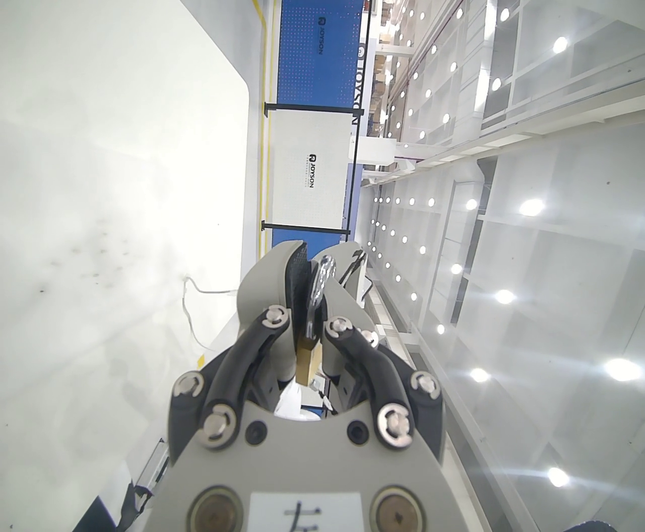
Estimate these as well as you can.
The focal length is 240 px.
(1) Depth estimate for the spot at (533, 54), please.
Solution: The spot at (533, 54) sits about 4.09m away.
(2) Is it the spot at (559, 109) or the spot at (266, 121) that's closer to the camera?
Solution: The spot at (266, 121), I think.
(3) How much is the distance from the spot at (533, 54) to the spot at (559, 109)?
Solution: Best guess: 1.33m.
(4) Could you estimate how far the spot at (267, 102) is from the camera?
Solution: 2.69m from the camera.
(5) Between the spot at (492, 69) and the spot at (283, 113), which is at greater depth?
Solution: The spot at (492, 69) is further away.
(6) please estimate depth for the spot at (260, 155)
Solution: It's about 2.79m away.
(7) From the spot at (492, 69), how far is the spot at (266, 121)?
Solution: About 5.99m apart.
